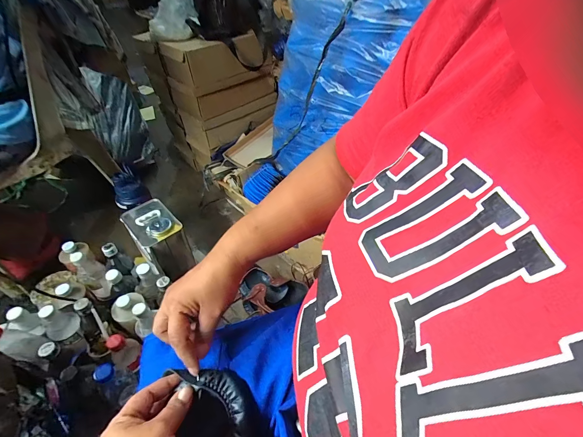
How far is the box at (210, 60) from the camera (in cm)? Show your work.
Opposite edges: (165, 70), (262, 59)
Actual size ≈ 31.8 cm
Apparent size = √((262 - 165)² + (70 - 59)²) = 98 px
Focal length ≈ 300 px
Distance from the camera = focal length × actual size / apparent size = 300 × 31.8 / 98 = 97.3 cm
